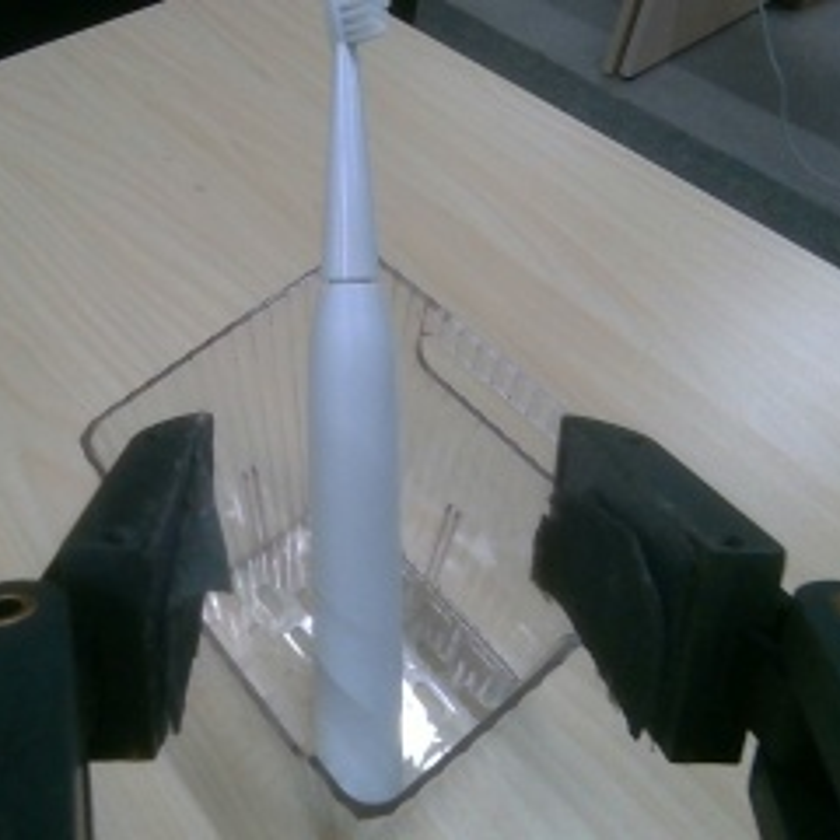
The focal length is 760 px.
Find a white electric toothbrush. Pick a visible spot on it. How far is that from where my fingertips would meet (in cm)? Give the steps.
Where the fingertips would meet: pixel (373, 478), depth: about 11.2 cm
White electric toothbrush: pixel (351, 474), depth: about 19.1 cm
Forward = object depth - fingertip depth = 19.1 - 11.2 = 7.9 cm
Right of the fingertips: about 0.1 cm
Down from the fingertips: about 0.5 cm
Total distance = sqrt(forward^2 + right^2 + down^2) = sqrt(7.9^2 + 0.1^2 + 0.5^2) = 7.9 cm
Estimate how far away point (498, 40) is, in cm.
175.6
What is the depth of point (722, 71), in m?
1.681
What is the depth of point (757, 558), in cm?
6.8
